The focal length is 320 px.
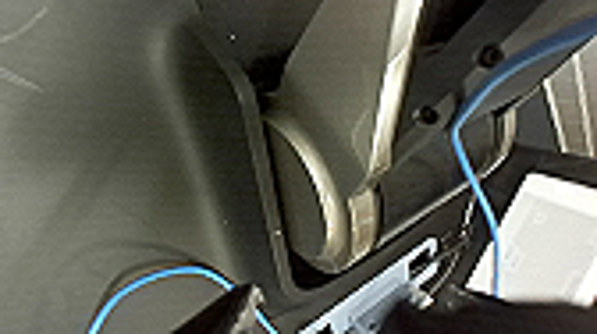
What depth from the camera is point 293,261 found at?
283 mm

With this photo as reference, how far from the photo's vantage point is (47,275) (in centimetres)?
17.9

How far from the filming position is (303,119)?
0.563ft

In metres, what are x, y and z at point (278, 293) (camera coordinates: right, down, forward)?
(-0.012, 0.092, 0.250)

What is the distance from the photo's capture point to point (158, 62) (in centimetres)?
18.8

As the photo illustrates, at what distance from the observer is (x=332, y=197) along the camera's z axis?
0.565 feet

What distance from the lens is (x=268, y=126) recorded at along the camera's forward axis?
18.9 centimetres

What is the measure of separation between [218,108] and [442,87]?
12.2 centimetres

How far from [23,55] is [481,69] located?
0.209 meters

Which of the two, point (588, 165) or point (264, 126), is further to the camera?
point (588, 165)

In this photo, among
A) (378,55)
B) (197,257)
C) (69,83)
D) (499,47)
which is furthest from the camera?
(197,257)

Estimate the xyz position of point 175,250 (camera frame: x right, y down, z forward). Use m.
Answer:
(-0.081, 0.051, 0.218)

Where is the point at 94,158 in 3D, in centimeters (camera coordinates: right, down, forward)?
(-11.5, -1.0, 18.2)

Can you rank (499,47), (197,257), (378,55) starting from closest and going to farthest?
(499,47) → (378,55) → (197,257)

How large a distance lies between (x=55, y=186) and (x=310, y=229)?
147mm

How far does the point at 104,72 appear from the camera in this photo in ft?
0.580

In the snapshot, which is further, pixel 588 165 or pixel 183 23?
pixel 588 165

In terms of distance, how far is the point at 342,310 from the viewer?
1.049ft

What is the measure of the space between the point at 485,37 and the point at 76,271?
0.234 metres

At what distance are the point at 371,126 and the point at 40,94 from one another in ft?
0.552

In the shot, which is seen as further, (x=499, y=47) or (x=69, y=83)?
(x=69, y=83)

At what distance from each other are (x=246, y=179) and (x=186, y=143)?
4.7 cm

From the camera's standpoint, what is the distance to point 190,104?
19.8cm
